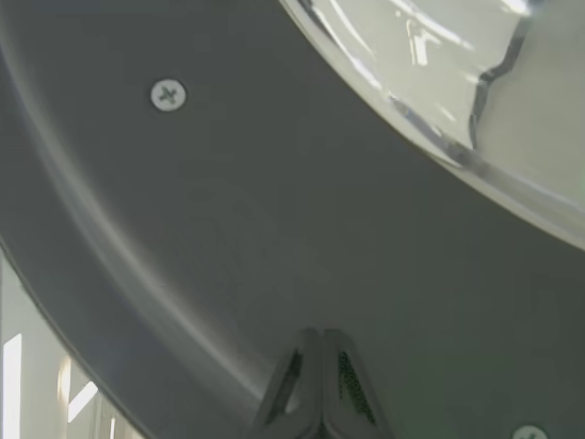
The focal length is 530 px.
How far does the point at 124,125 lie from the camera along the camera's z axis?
0.124 meters

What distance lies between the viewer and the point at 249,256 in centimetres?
11.8

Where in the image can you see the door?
[262,229]

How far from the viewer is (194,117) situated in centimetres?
12.4

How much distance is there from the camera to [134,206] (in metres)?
0.121

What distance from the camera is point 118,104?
125mm
